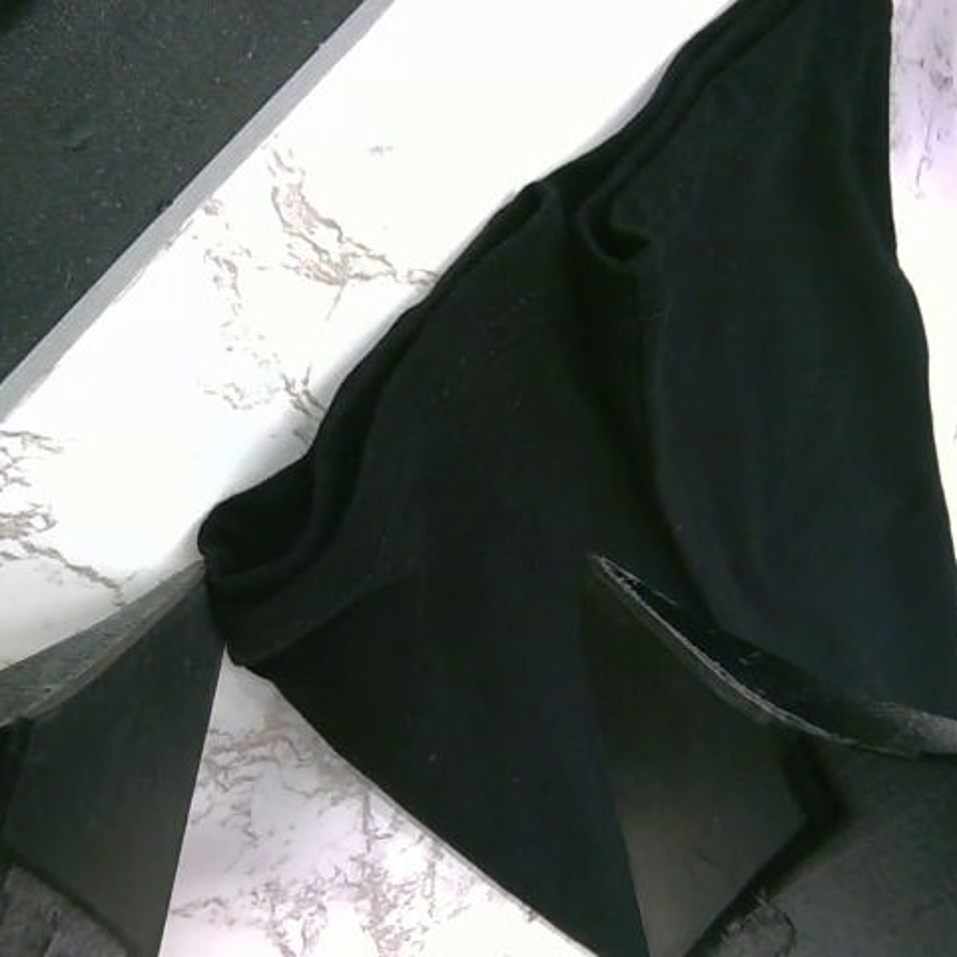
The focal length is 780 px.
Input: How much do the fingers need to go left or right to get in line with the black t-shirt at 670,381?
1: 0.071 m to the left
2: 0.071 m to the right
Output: 2
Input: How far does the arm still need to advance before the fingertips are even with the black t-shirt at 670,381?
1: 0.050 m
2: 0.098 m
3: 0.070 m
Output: 3
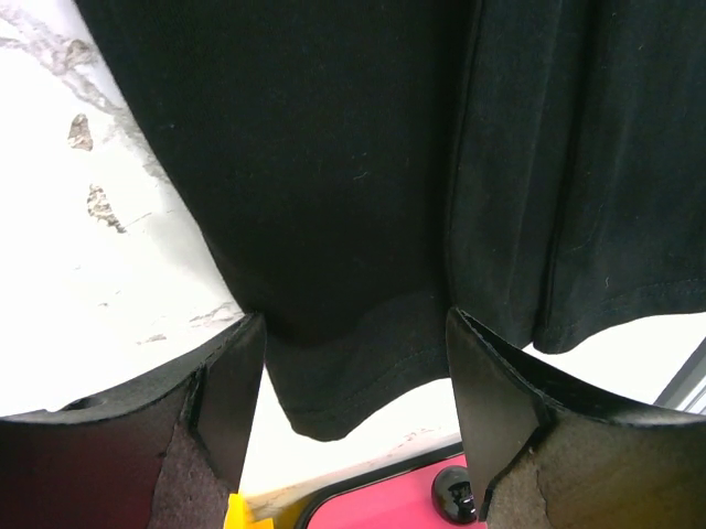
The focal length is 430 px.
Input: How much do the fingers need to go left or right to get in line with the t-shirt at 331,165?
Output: 0.006 m to the left
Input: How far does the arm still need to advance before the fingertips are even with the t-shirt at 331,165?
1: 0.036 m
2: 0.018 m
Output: 2
